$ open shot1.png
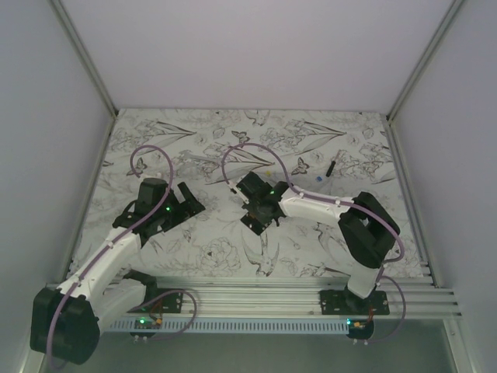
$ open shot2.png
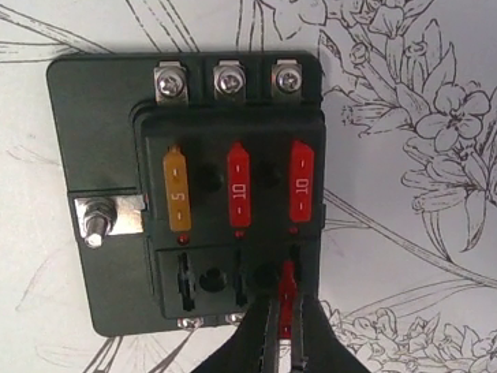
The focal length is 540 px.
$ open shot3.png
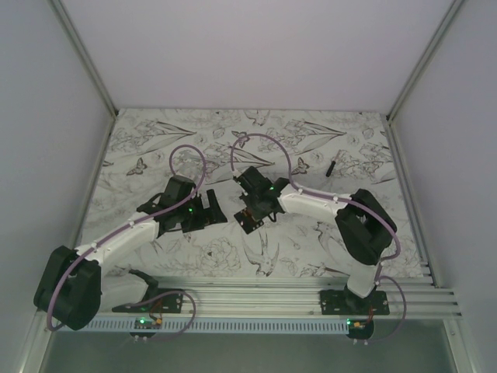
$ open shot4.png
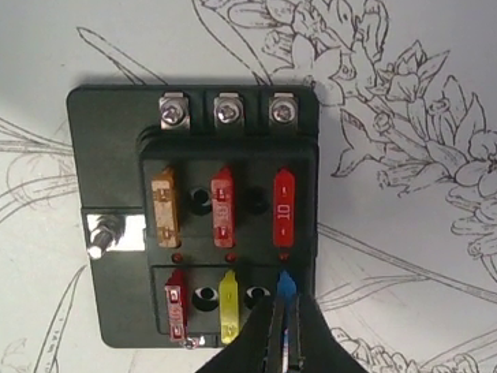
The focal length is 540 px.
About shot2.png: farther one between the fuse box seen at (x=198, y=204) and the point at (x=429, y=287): the point at (x=429, y=287)
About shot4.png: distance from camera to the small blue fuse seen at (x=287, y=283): 15.1 centimetres
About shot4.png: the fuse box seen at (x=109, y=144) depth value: 15.9 centimetres
